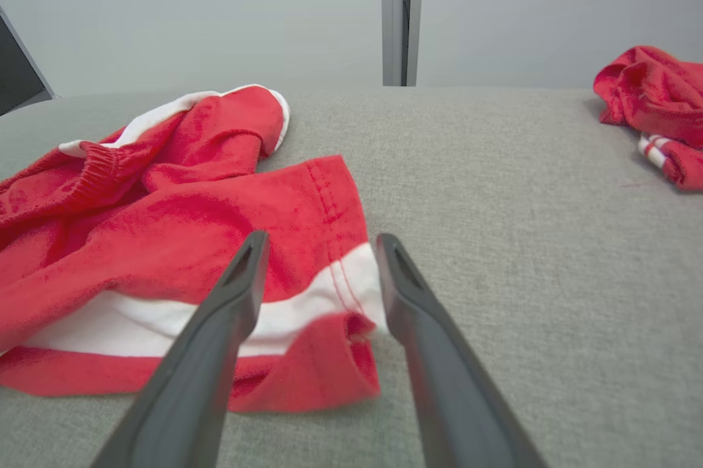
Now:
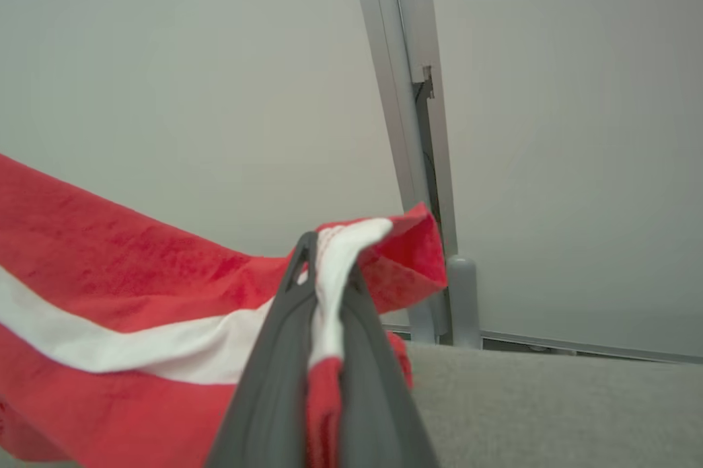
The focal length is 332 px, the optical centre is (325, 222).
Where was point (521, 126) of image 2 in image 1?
out of view
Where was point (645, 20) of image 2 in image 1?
out of view
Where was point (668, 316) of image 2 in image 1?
hidden
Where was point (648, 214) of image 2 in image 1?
[561, 58]
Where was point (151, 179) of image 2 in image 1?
[176, 2]
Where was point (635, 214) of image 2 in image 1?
[553, 57]
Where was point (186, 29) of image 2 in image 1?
out of view
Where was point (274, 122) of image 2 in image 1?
out of view
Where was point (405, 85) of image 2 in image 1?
out of view
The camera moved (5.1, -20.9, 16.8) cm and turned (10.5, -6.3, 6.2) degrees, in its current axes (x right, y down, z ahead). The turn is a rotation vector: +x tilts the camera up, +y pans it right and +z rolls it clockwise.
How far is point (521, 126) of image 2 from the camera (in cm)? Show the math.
In image 1: out of view, so can't triangulate
Estimated depth: about 36.6 cm
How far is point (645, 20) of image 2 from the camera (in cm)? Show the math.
In image 1: out of view, so can't triangulate
Estimated depth: about 27.2 cm
